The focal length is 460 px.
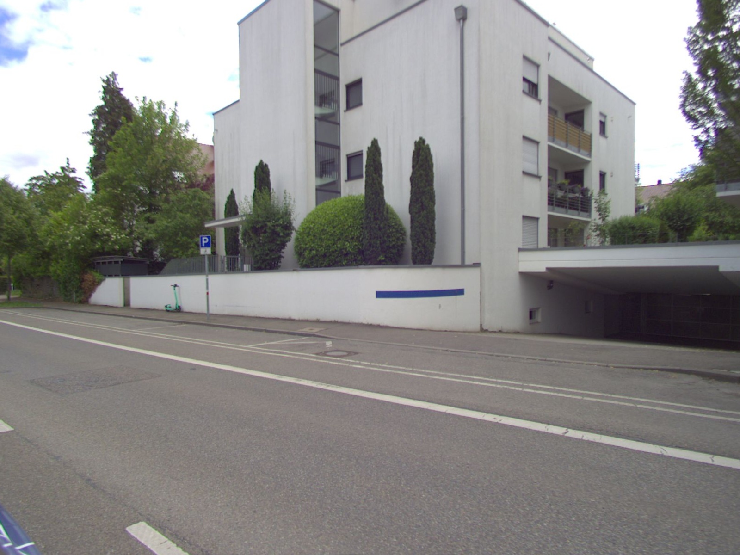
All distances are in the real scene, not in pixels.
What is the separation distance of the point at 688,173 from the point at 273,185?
120ft

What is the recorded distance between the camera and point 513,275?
16.5 m

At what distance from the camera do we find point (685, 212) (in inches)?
817

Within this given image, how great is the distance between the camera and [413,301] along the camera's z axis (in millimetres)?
13091

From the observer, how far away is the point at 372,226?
1462 cm

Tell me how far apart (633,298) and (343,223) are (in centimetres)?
1821

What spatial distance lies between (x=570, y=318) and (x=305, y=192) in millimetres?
12334

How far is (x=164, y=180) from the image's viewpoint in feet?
98.2

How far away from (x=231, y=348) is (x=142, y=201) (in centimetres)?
2259

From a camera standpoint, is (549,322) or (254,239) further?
(549,322)

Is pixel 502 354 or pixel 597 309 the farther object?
pixel 597 309

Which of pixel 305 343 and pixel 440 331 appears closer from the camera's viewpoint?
pixel 305 343

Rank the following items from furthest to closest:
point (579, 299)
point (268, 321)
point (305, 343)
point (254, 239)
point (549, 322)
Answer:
1. point (579, 299)
2. point (549, 322)
3. point (254, 239)
4. point (268, 321)
5. point (305, 343)

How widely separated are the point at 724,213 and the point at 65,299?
44.7 metres

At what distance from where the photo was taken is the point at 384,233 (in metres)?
14.9

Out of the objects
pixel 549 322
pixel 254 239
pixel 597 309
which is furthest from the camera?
pixel 597 309

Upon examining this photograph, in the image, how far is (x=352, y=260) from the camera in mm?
15114

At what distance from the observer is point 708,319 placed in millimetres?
22927

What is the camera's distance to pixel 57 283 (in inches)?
1195

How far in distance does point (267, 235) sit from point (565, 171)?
15.8 metres

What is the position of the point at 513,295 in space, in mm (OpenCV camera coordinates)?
(5081, 618, 16565)

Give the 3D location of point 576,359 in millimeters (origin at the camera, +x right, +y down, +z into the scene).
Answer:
(3656, 1405, 8322)

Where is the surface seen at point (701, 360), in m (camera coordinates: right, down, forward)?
(5.31, 1.30, 7.59)
